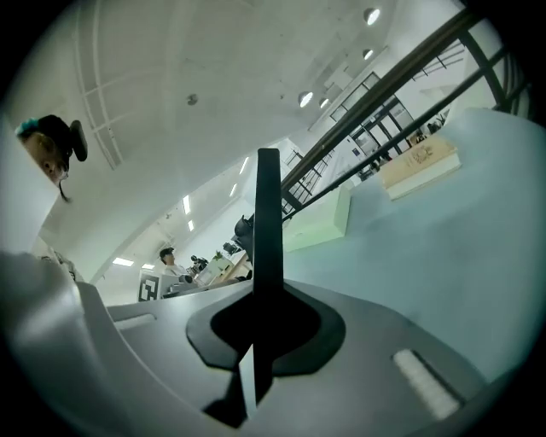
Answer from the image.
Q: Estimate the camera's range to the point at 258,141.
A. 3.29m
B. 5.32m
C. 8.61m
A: A. 3.29m
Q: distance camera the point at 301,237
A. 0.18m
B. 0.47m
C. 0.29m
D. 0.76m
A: B. 0.47m
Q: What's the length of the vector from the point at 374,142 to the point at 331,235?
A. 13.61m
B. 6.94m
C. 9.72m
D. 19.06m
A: B. 6.94m
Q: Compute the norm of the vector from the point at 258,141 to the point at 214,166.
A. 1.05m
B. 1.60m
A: B. 1.60m
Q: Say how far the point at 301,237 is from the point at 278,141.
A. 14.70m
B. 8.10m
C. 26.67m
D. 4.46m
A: D. 4.46m
